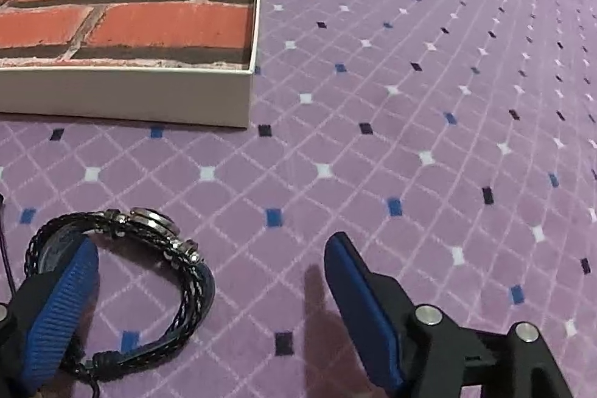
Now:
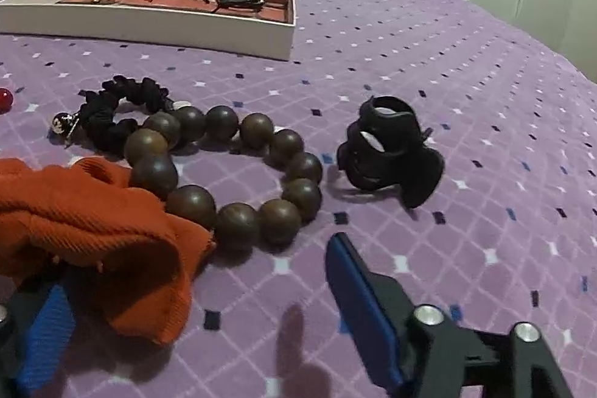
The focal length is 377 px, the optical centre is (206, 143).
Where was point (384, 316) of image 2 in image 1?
on the gripper
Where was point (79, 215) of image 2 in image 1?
out of view
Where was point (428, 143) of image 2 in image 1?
hidden
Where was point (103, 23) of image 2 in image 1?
out of view
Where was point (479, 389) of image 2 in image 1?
on the gripper
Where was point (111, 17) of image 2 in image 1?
out of view
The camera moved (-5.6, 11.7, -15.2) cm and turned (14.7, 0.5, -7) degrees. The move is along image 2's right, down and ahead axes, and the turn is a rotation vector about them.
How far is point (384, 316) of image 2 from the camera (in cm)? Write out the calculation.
In image 1: it moves with the camera, so can't triangulate
Estimated depth ≈ 7.2 cm
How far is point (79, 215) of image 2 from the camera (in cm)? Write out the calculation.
In image 1: out of view, so can't triangulate
Estimated depth ≈ 8.6 cm
